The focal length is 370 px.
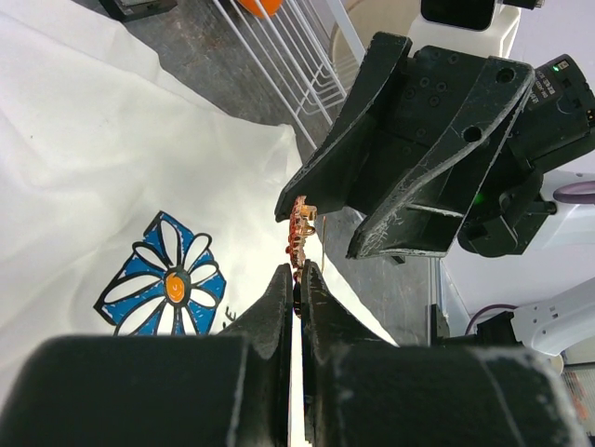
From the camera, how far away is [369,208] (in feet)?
0.724

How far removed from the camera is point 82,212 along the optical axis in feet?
0.573

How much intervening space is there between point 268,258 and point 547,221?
23.1 centimetres

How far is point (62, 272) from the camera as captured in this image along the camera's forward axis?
0.161 m

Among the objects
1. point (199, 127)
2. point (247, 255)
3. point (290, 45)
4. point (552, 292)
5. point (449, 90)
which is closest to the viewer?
point (449, 90)

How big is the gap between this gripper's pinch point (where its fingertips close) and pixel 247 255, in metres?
0.131

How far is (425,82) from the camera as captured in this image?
199mm

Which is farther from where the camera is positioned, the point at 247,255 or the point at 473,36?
the point at 247,255

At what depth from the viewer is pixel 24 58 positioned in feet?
0.559

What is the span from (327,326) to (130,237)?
0.485 ft

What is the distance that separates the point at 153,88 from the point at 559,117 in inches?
9.99

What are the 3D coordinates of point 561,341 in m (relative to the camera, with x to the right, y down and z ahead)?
(0.337, 0.151, 0.470)

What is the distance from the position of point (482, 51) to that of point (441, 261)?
2.359 ft

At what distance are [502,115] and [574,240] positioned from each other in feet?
0.739

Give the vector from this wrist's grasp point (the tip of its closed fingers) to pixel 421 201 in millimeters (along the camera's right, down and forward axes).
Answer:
(58, -30, 23)

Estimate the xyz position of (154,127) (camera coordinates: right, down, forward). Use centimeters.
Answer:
(-8.9, -5.9, 21.9)

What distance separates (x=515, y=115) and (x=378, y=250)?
99mm

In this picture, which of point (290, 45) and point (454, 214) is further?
point (290, 45)

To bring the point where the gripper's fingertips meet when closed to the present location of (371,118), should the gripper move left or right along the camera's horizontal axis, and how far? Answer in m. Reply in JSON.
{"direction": "right", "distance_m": 0.039}

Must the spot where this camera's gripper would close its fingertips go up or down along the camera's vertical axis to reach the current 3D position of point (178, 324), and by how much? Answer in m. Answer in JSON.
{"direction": "down", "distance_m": 0.037}

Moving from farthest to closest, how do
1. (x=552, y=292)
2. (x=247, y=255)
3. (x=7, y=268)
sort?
1. (x=552, y=292)
2. (x=247, y=255)
3. (x=7, y=268)

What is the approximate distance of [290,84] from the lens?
44.5 centimetres

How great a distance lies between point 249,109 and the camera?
0.352m

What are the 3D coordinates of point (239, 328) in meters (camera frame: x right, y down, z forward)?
(-0.014, 0.023, 0.083)

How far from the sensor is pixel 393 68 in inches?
7.55

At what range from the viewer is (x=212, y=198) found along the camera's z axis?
255 millimetres

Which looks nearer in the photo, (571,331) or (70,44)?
(70,44)
